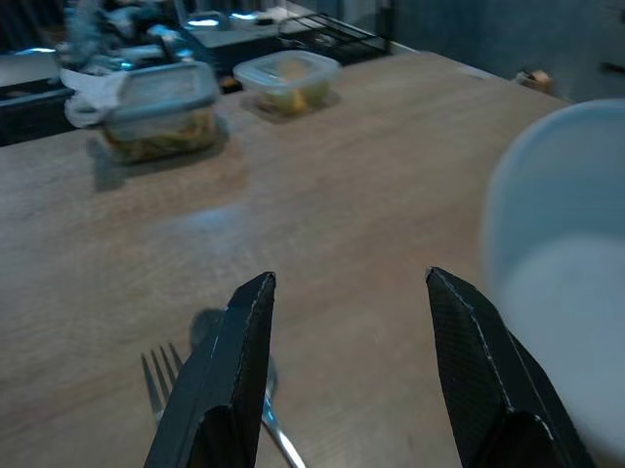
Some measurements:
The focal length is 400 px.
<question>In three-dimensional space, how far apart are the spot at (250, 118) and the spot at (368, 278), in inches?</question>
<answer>Around 12.3 inches.</answer>
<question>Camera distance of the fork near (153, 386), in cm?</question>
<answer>I'd estimate 21.9 centimetres.</answer>
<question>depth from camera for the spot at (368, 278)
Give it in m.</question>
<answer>Roughly 0.271 metres.</answer>
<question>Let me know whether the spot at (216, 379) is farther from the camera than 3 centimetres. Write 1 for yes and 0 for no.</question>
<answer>1</answer>
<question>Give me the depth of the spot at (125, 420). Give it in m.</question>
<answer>0.206 metres from the camera.</answer>
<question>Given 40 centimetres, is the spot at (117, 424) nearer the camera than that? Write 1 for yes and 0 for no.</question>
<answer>1</answer>
